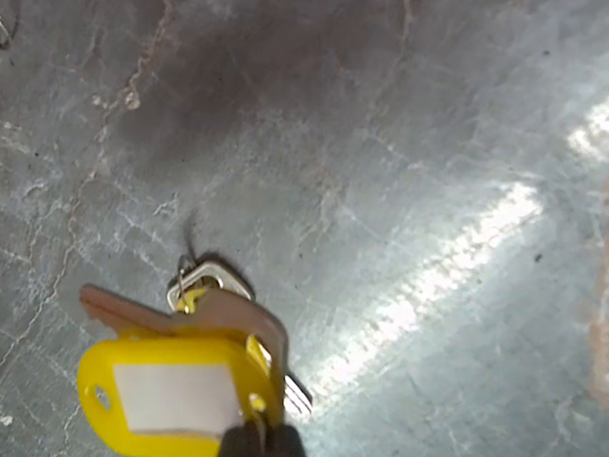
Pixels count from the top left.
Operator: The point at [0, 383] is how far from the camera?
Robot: 19.9 centimetres
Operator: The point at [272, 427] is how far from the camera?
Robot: 9.9 centimetres
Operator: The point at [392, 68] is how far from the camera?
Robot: 13.1 centimetres
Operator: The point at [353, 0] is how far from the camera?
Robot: 12.6 centimetres
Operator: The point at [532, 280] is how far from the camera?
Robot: 14.9 centimetres
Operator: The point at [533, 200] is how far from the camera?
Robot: 14.0 centimetres
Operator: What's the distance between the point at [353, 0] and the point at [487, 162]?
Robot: 4.8 centimetres
